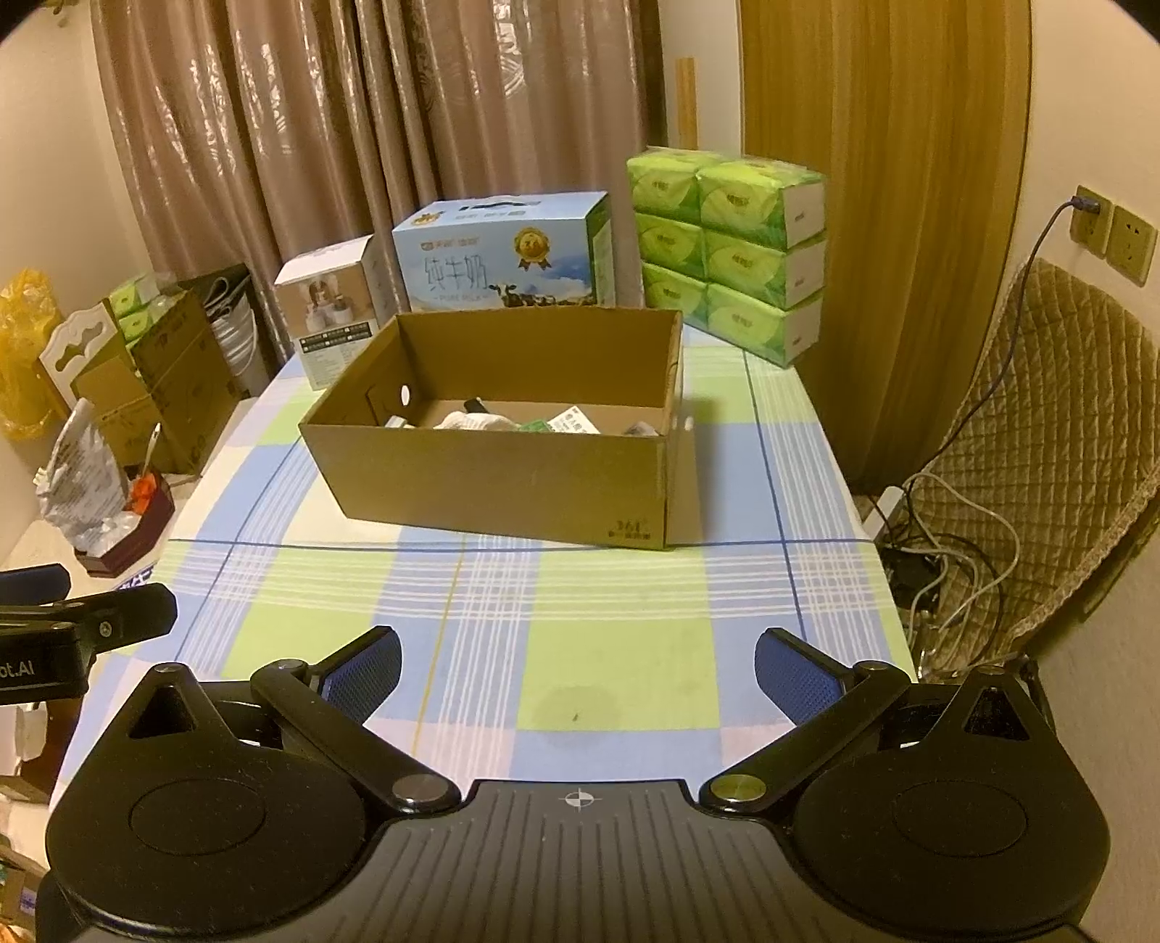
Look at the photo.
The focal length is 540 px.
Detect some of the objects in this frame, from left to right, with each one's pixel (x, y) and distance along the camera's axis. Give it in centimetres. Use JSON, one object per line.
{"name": "open brown cardboard box", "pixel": [177, 376], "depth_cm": 109.6}
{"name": "white and brown box", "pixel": [333, 299], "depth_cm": 65.0}
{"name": "open brown cardboard box", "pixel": [371, 437], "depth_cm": 44.3}
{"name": "blue milk carton box", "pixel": [547, 249], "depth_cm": 61.5}
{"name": "green tissue pack", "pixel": [663, 181], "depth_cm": 61.9}
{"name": "green tissue pack", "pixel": [665, 289], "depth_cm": 75.3}
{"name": "green tissue pack", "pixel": [674, 245], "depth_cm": 68.4}
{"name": "green tissue pack", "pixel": [773, 204], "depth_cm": 51.1}
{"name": "green tissue pack", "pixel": [776, 335], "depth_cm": 63.6}
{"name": "green tissue pack", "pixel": [781, 279], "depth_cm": 58.0}
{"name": "white power strip", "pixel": [889, 504], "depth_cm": 76.4}

